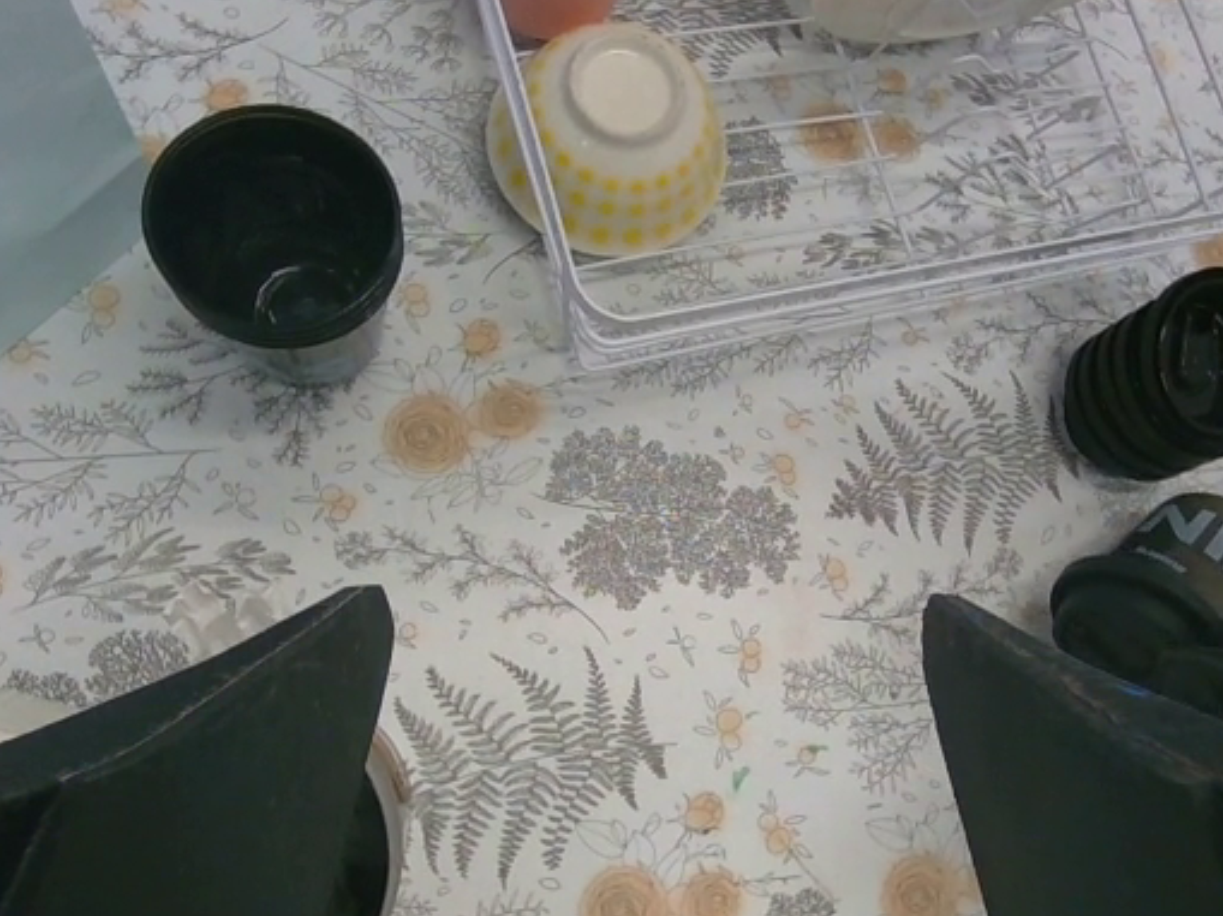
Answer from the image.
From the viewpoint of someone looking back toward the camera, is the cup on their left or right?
right
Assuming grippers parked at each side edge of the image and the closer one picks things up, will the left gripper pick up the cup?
yes
